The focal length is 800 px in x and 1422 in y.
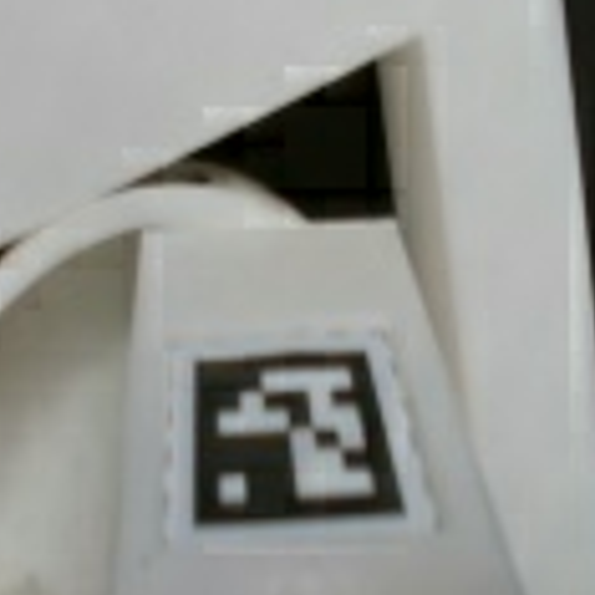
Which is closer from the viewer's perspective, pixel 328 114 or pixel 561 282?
pixel 561 282

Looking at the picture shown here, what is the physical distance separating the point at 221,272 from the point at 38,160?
2.9 centimetres

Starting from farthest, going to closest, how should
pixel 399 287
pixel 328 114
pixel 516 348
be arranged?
pixel 328 114 > pixel 516 348 > pixel 399 287

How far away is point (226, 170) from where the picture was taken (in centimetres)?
14.1

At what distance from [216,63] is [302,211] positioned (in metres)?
0.04

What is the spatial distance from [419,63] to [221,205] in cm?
3.1

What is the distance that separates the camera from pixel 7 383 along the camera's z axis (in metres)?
0.13

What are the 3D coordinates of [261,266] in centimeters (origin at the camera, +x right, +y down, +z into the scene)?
(-0.5, -0.2, 10.2)

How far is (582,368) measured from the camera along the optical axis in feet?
0.41

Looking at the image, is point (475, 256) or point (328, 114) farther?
point (328, 114)

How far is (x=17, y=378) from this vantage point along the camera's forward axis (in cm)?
13.0

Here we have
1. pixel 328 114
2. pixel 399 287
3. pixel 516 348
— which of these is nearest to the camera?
pixel 399 287

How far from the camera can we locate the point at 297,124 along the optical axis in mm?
144

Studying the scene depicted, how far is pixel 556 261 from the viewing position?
123 millimetres

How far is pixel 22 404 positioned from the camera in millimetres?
131

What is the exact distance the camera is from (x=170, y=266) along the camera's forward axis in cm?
10.2

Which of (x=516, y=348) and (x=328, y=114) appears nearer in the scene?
(x=516, y=348)

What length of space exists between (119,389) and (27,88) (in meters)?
0.04

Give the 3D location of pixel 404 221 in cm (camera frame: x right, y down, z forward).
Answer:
(1.8, -0.7, 14.0)

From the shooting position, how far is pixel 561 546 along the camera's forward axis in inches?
4.99

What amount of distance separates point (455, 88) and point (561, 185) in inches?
0.72

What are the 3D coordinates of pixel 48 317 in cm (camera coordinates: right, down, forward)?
(-4.1, 0.2, 13.0)

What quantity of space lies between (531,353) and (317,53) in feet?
0.14
